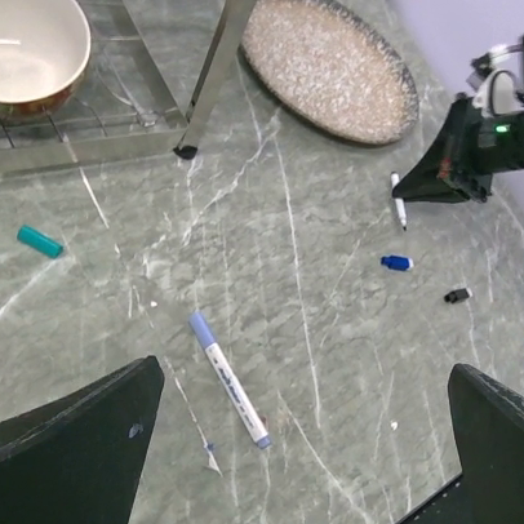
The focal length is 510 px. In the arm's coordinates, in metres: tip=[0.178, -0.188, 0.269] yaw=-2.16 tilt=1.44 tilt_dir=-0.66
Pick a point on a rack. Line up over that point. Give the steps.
Rack: pixel (43, 154)
Where the gripper would land: (128, 504)
Offset right in the picture: about -0.123 m
Offset up in the picture: about 0.246 m
Picture right, in the arm's axes = (cos(yaw), sin(yaw)) = (cos(-2.16), sin(-2.16)) = (-0.556, -0.831)
Picture up, in the arm's axes = (-sin(yaw), cos(yaw)) = (0.831, -0.556)
Move = offset right * picture right + offset up * picture up = -0.123 * (-0.556, -0.831) + 0.246 * (0.831, -0.556) = (0.273, -0.035) m
Goal = tip + move = (0.178, -0.188) + (0.273, -0.035) = (0.451, -0.223) m
Distance to move = sqrt(0.273^2 + (-0.035)^2) = 0.275 m
Already lined up (within 0.02 m)? 0.275 >= 0.02, so no
